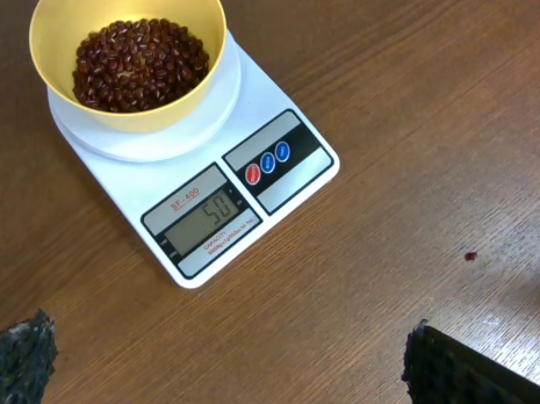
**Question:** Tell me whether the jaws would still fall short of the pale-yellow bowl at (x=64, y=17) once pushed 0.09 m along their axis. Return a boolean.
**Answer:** true

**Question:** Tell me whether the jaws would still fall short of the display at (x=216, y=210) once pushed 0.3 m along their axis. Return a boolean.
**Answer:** false

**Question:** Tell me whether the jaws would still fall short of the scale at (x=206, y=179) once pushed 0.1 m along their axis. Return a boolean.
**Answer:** true

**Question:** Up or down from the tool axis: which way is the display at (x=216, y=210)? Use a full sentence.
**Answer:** For pointing at the display at (x=216, y=210), the required vertical shift in the gripper frame is down.

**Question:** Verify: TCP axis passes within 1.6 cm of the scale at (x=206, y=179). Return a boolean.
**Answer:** false

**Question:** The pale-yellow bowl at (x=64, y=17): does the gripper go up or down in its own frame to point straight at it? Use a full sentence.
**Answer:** For pointing at the pale-yellow bowl at (x=64, y=17), the required vertical shift in the gripper's own frame is up.

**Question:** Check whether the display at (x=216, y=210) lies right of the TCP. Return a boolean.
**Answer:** false

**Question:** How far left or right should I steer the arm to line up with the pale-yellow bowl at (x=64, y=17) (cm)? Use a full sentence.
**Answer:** Compared with the fingertips, the pale-yellow bowl at (x=64, y=17) sits off to the side by 11.4 cm to the left.

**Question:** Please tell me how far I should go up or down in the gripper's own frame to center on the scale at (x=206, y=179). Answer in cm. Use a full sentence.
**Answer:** The gripper's vertical error to the scale at (x=206, y=179), expressed in its own frame, is 2.8 cm down.

